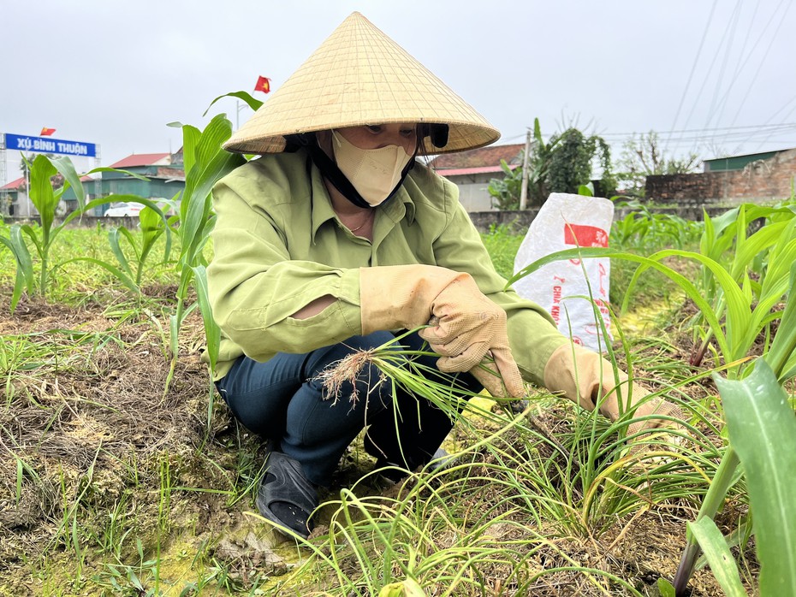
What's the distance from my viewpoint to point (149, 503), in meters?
approx. 1.38m
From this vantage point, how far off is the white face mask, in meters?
approx. 1.42m
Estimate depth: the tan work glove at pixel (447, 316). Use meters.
approx. 1.19m
